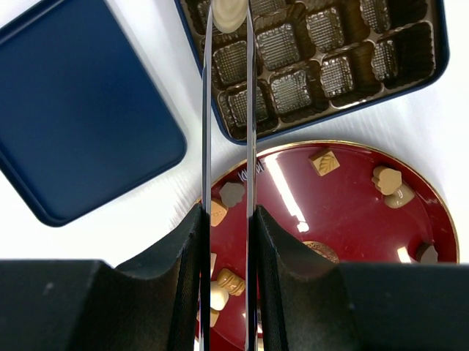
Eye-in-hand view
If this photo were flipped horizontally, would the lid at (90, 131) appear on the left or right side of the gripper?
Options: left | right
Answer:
right
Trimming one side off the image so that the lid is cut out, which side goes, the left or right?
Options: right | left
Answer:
left
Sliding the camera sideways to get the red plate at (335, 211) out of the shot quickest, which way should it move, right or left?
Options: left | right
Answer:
left
